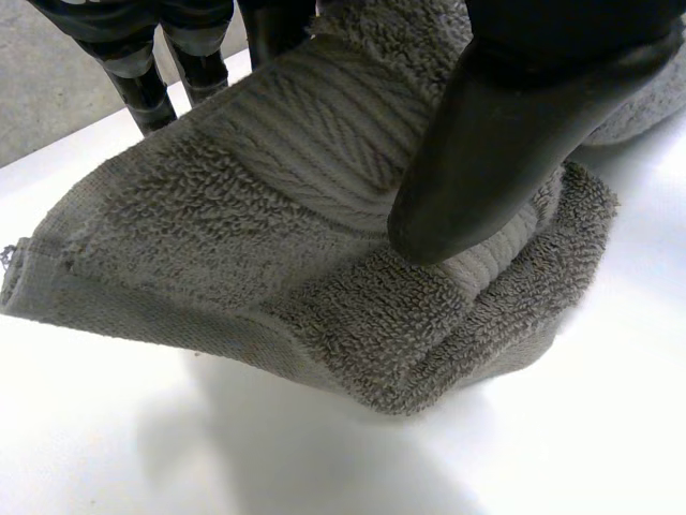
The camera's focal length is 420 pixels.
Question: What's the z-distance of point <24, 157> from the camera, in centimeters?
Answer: 58 cm

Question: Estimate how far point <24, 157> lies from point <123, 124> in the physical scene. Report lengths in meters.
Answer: 0.15 m

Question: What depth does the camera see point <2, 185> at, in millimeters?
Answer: 522 mm

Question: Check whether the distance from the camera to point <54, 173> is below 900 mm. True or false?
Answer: True

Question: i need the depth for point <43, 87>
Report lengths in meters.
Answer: 0.57 m

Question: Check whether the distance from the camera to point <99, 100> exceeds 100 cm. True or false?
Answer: False

